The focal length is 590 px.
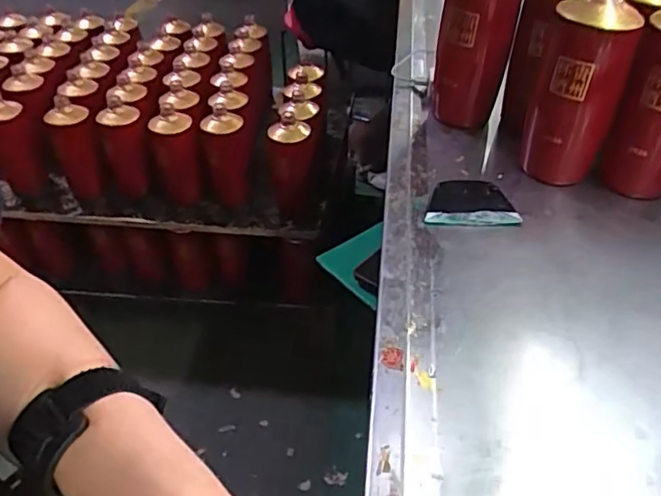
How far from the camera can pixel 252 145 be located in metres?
1.123

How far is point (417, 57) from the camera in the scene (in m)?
0.828

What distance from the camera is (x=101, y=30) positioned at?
1.340 m

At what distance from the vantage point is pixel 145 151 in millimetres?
1102

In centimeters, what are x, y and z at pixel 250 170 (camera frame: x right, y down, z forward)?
(-15.2, -14.8, 112.9)

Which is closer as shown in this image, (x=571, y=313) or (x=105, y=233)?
(x=571, y=313)

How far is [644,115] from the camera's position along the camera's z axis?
22.74 inches

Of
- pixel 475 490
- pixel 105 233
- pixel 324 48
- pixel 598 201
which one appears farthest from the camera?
pixel 324 48

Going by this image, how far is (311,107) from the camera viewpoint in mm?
1126

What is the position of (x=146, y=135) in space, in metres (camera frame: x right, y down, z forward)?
(-0.333, -0.205, 1.085)

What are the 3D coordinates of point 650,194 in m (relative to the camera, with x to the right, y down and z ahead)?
(0.346, -0.058, 0.616)

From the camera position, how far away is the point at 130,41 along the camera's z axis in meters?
1.325

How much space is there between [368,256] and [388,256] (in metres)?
0.362

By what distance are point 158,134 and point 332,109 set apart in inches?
21.06

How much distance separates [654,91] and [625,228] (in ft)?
0.444

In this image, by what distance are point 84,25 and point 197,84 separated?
1.319 feet

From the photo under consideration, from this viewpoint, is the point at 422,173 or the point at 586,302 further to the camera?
the point at 422,173

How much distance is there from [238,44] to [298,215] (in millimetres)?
425

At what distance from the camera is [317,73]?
1.205m

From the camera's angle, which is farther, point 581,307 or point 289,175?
point 289,175

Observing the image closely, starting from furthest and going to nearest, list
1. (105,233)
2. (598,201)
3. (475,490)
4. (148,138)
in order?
(105,233)
(148,138)
(598,201)
(475,490)

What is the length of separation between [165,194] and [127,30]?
49.8 centimetres

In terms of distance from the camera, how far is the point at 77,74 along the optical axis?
118.0 cm
